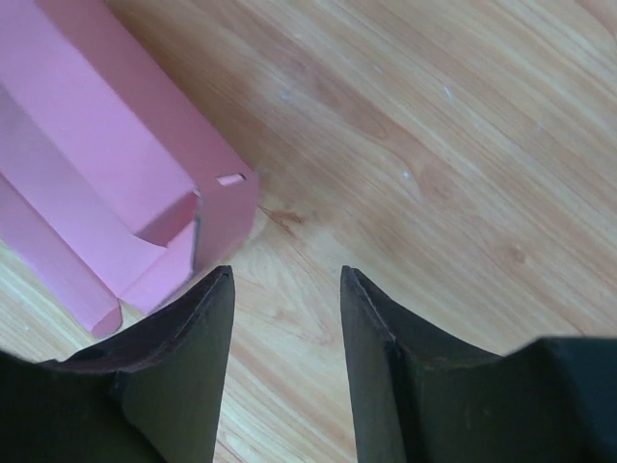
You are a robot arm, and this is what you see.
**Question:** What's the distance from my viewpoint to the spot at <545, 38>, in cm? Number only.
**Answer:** 17.8

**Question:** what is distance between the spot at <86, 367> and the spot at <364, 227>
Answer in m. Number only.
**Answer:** 0.160

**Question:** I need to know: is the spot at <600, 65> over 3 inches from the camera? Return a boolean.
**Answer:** True

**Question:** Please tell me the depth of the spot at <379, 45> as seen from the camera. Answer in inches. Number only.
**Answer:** 7.4

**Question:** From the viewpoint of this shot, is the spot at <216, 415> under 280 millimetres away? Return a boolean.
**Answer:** True

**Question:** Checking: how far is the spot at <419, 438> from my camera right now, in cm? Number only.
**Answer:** 6.3

